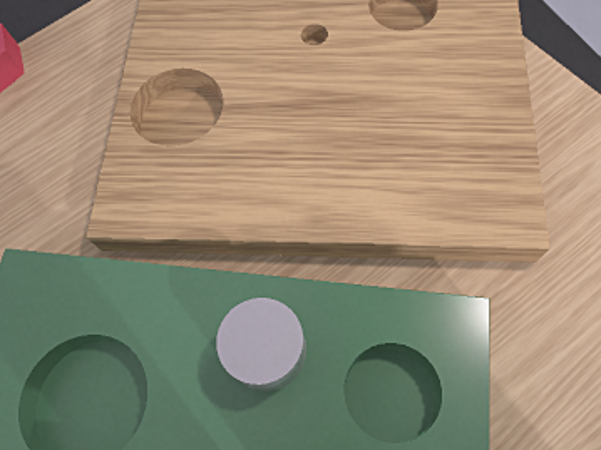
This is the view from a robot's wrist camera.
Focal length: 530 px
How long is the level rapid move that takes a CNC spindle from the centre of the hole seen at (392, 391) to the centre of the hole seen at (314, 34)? 6.6 in.
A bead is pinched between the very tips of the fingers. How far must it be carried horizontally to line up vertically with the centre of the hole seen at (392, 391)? 1.5 in.
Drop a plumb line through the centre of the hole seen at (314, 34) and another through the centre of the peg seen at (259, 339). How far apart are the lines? 6.0 in.
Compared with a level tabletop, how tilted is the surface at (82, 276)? 0°.
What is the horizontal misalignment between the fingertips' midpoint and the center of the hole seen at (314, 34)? 7.7 in.
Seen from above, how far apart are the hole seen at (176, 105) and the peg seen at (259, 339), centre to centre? 4.8 in.
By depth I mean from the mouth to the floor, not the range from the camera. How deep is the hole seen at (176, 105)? 0.5 in.
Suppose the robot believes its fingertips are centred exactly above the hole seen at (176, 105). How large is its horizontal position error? 6.7 in.
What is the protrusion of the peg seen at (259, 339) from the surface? 0.8 in.
